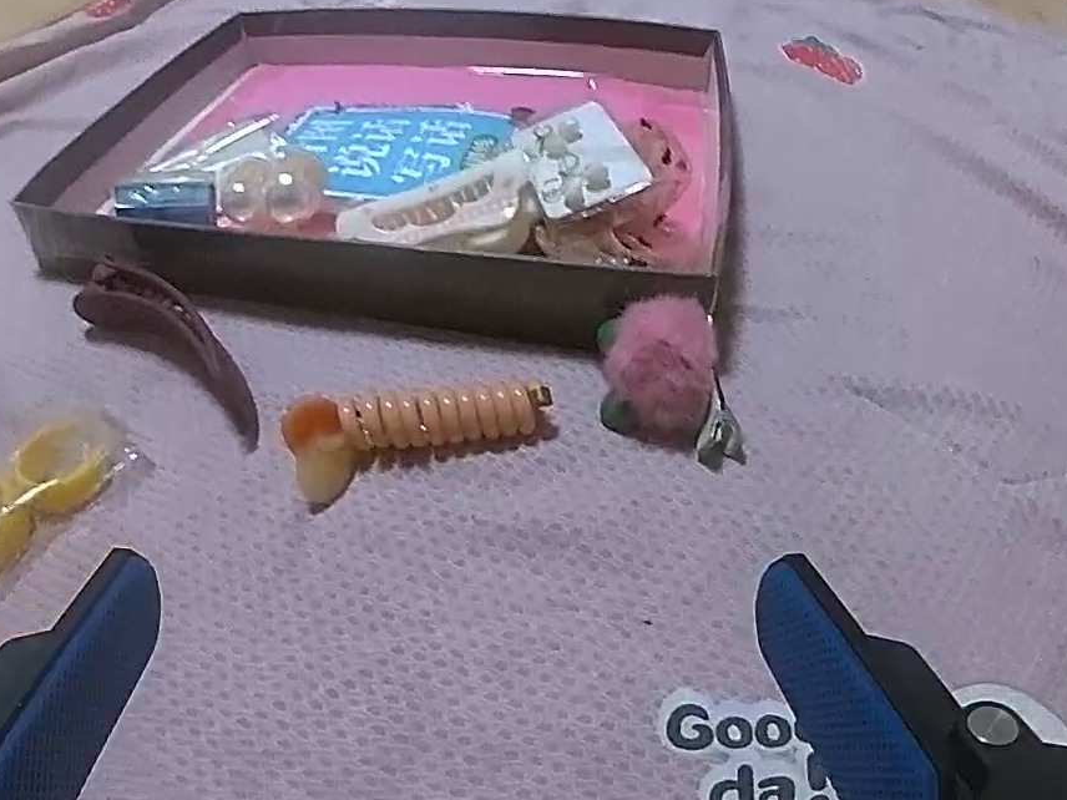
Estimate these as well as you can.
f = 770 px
In camera coordinates, the pink pompom has a depth of 21.9 centimetres.
The pink pompom is approximately 3.3 centimetres in width.
